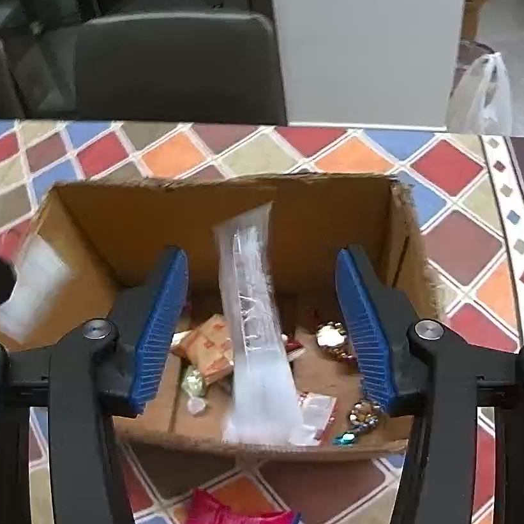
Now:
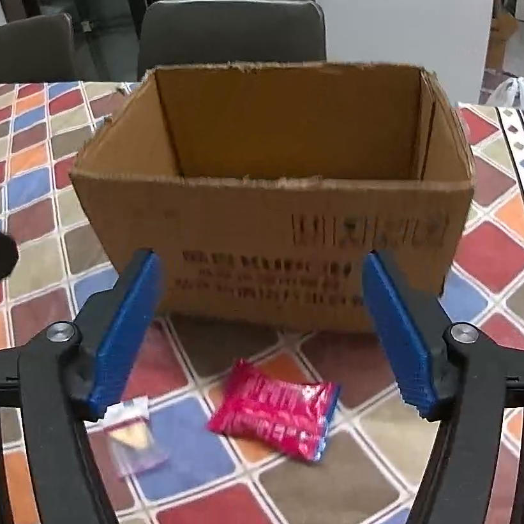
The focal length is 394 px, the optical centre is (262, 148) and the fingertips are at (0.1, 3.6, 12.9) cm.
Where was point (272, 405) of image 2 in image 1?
out of view
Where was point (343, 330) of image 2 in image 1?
[301, 458]
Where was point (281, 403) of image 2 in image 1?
out of view
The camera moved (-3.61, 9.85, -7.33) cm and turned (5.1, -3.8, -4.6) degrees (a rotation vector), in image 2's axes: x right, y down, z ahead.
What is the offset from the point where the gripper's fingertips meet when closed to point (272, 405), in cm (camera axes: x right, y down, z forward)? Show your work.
Same point in image 1: out of view, so can't triangulate
Depth ≈ 21.0 cm
Right of the camera ≈ 0.6 cm
Down from the camera ≈ 16.2 cm
From the fingertips = (right, down, depth) − fingertips = (0.6, 16.2, 21.0) − (0.1, 3.6, 12.9) = (0.5, 12.6, 8.1) cm
Between the fingers? no
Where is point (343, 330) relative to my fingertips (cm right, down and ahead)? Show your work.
Same point in image 1: (301, 458)
Lens distortion: too large to triangulate
Depth ≈ 25.7 cm
Right of the camera ≈ 5.8 cm
Down from the camera ≈ 13.0 cm
From the fingertips = (right, down, depth) − fingertips = (5.8, 13.0, 25.7) − (0.1, 3.6, 12.9) = (5.7, 9.4, 12.8) cm
Between the fingers? no
